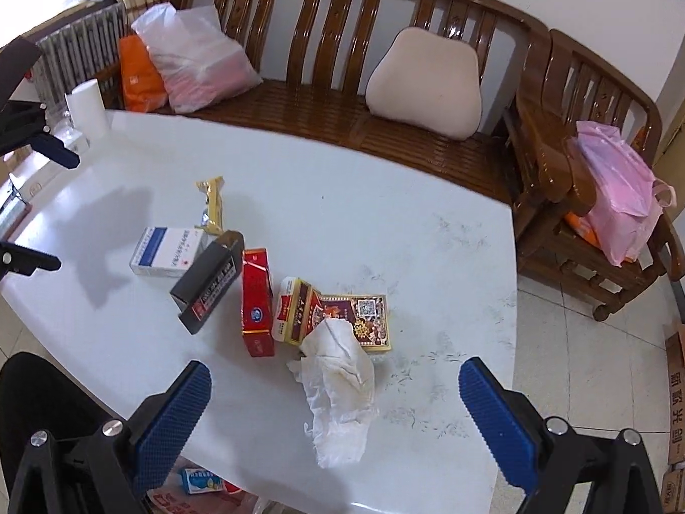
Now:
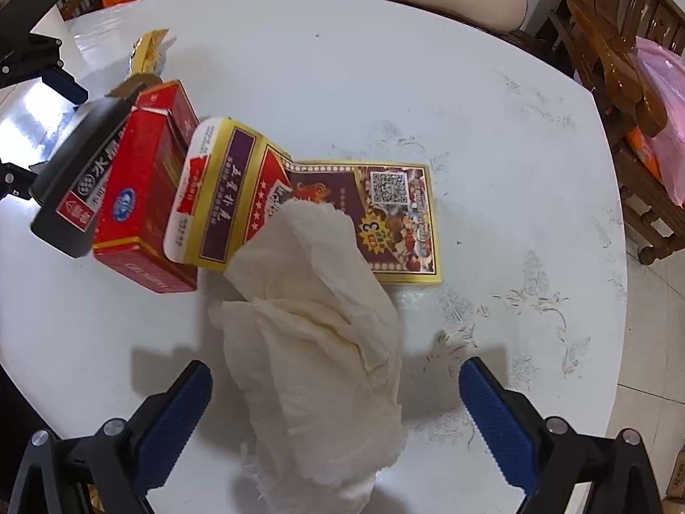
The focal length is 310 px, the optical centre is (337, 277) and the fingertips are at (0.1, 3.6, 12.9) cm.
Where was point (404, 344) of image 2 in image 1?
[375, 379]
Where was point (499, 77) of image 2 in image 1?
[435, 219]
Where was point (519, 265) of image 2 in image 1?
[436, 339]
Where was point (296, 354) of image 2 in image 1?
[332, 378]
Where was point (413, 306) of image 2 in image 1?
[379, 361]
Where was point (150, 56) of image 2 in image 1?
[218, 203]
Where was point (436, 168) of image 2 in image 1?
[391, 292]
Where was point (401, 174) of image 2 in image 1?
[372, 300]
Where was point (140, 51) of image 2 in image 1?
[212, 199]
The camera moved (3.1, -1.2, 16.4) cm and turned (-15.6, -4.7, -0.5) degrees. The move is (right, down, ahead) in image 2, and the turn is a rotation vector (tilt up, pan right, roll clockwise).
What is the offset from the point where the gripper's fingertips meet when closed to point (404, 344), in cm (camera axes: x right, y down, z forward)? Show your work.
In image 1: (375, 379)
Lens distortion: too large to triangulate
Estimated depth: about 13.5 cm
Right of the camera = (x - centre x) * depth / focal length = (404 - 337) * 13.5 / 310 = 2.9 cm
Down from the camera = (y - centre y) * depth / focal length = (344 - 277) * 13.5 / 310 = 2.9 cm
From the fingertips = (right, down, depth) - fingertips = (2.9, 2.9, 13.5) - (0.1, 3.6, 12.9) = (2.8, -0.7, 0.6) cm
Would the fingertips close on that exact spot? maybe
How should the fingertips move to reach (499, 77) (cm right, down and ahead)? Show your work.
In image 1: (435, 219)
Lens distortion: too large to triangulate
Estimated depth: about 20.2 cm
Right of the camera: about 14.2 cm
Down from the camera: about -17.5 cm
From the fingertips = (right, down, depth) - fingertips = (14.2, -17.5, 20.2) - (0.1, 3.6, 12.9) = (14.1, -21.1, 7.3) cm
Would the fingertips close on that exact spot? no
